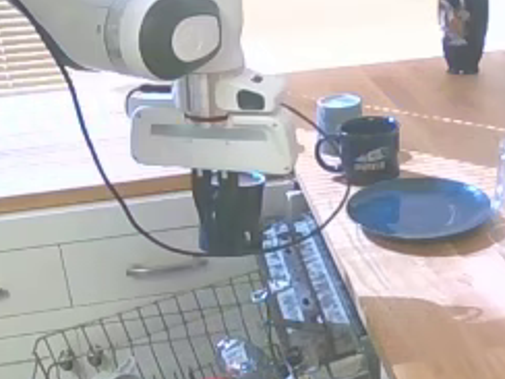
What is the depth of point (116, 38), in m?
0.798
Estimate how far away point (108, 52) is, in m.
0.814
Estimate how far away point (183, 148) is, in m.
0.955
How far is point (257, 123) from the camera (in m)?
0.916
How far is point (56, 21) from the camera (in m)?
0.834
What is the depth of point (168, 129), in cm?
95.3
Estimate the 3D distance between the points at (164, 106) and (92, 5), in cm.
16.0
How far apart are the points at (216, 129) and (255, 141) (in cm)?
4.9
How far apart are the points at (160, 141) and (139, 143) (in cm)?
2.7
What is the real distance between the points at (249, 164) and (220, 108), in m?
0.079
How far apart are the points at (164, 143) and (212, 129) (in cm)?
6.3
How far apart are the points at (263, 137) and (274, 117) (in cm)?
3.3
